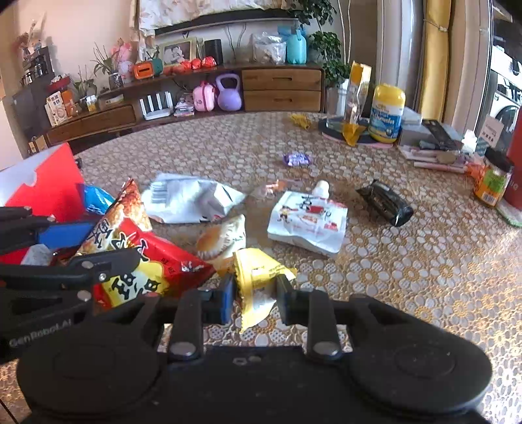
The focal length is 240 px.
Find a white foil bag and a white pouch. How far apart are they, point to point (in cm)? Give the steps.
White foil bag: at (192, 199), depth ≈ 26.8 cm
White pouch: at (310, 222), depth ≈ 21.5 cm
Offset across the image ≈ 12.3 cm
Depth offset = 26.8 − 21.5 = 5.3 cm
Straight-line distance = √(offset across the image² + depth offset²) = √(12.3² + 5.3²) = 13.4 cm
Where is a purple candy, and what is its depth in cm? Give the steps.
Position in the image: (297, 160)
Opposite edges: (283, 159), (309, 159)
Span in pixels = 309 − 283 = 26 px
True span ≈ 3.9 cm
Depth = focal length × true span ÷ span in pixels = 240 × 3.9 ÷ 26 = 36.0 cm
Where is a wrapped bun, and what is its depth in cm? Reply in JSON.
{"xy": [222, 238], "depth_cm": 20.8}
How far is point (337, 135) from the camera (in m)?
0.426
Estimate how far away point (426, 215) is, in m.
0.260
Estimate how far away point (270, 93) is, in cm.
140.4
